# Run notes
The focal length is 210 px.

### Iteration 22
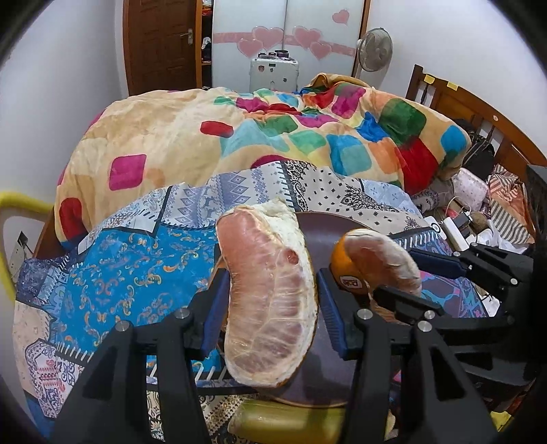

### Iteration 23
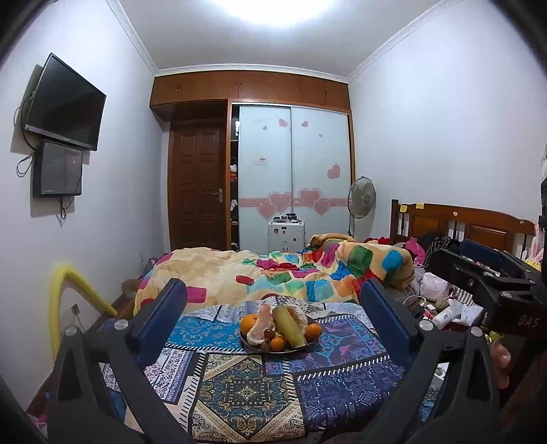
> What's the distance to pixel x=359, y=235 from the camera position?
around 236.3 centimetres
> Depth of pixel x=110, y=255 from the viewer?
around 132.8 centimetres
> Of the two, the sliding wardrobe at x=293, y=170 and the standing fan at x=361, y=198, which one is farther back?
the sliding wardrobe
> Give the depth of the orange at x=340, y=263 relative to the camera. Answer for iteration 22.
around 16.6 centimetres
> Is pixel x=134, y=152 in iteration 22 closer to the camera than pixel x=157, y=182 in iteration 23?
yes
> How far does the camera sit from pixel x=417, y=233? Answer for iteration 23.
around 142.1 centimetres
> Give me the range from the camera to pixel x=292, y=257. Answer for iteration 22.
around 11.3 centimetres
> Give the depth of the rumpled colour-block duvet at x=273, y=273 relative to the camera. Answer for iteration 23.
around 104.2 centimetres
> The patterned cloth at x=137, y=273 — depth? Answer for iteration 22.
around 17.7 centimetres
